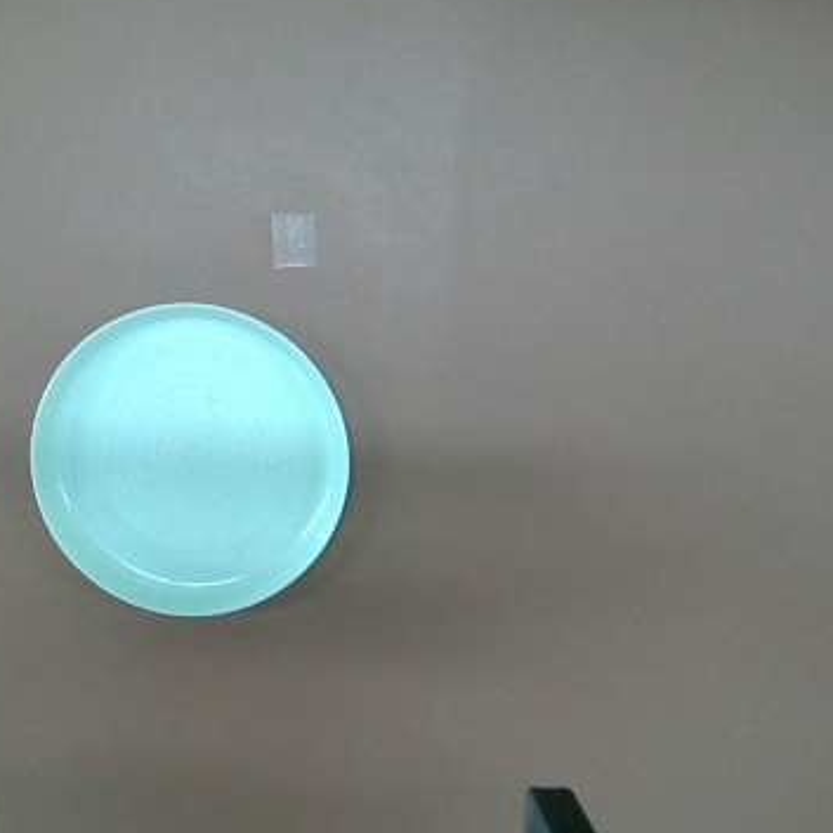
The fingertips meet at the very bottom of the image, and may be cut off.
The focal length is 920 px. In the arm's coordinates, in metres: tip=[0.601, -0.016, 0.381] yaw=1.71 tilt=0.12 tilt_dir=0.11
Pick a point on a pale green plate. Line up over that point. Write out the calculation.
Pale green plate: at (189, 454)
Going straight down, the gripper lands at: (298, 435)
Error right in the image ≈ -0.064 m
Error up in the image ≈ -0.010 m
Image right, in the arm's axes = (cos(yaw), sin(yaw)) = (cos(1.71), sin(1.71)) = (-0.139, 0.990)
Image up, in the arm's axes = (-sin(yaw), cos(yaw)) = (-0.990, -0.139)
Move = error right · image right + error up · image up = -0.064 · (-0.139, 0.990) + (-0.010) · (-0.990, -0.139) = (0.019, -0.062) m
Goal = tip + move = (0.601, -0.016) + (0.019, -0.062) = (0.620, -0.078) m
Distance to move = √(0.019² + (-0.062)²) = 0.065 m
Already lined up (within 0.02 m)? 0.065 ≥ 0.02, so no
